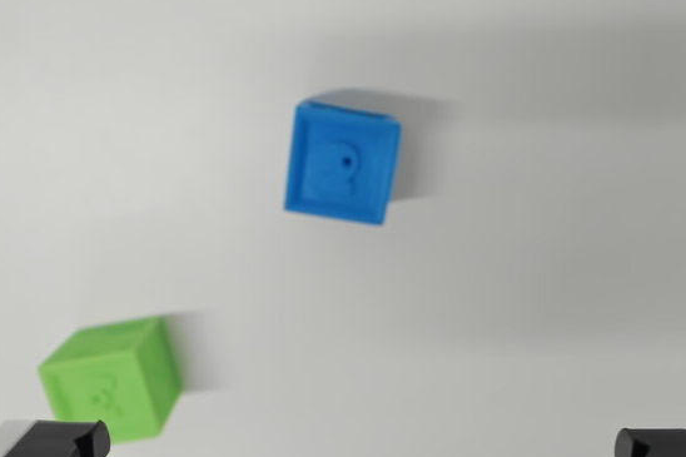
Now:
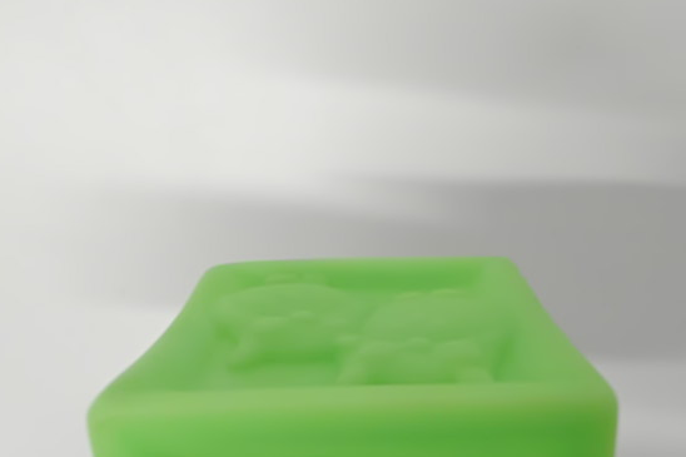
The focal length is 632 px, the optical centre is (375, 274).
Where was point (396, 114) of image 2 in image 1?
[124, 286]
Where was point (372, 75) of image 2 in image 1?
[107, 270]
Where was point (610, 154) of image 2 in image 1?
[235, 288]
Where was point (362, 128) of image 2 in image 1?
[109, 294]
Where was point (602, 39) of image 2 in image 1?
[213, 238]
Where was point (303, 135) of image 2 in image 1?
[81, 302]
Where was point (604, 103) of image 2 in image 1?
[224, 266]
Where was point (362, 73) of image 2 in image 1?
[102, 270]
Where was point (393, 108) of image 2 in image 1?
[122, 283]
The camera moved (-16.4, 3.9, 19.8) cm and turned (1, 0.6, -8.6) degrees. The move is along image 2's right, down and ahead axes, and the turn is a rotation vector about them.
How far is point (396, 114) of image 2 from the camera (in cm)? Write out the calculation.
Match in image 1: (124, 286)
Lens distortion: small
Without the rotation = (124, 286) rotated by (-1, -0.6, 8.6) degrees = (117, 259)
Parallax in x = 117 - 396 = -279 px
Pixels from centre = 117 - 375 = -258 px
Depth = (focal length * move right - pixels from centre * move ahead) / parallax = (632 * (-16.4) - (-258) * 19.8) / (-279) = (-10364.8 - (-5108.4)) / (-279) = -5256.4 / (-279) = 18.8 cm
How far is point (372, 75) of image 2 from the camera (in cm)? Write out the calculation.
Match in image 1: (107, 270)
Lens distortion: small
Without the rotation = (107, 270) rotated by (-1, -0.6, 8.6) degrees = (102, 240)
Parallax in x = 102 - 372 = -270 px
Pixels from centre = 102 - 375 = -273 px
Depth = (focal length * move right - pixels from centre * move ahead) / parallax = (632 * (-16.4) - (-273) * 19.8) / (-270) = (-10364.8 - (-5405.4)) / (-270) = -4959.4 / (-270) = 18.4 cm
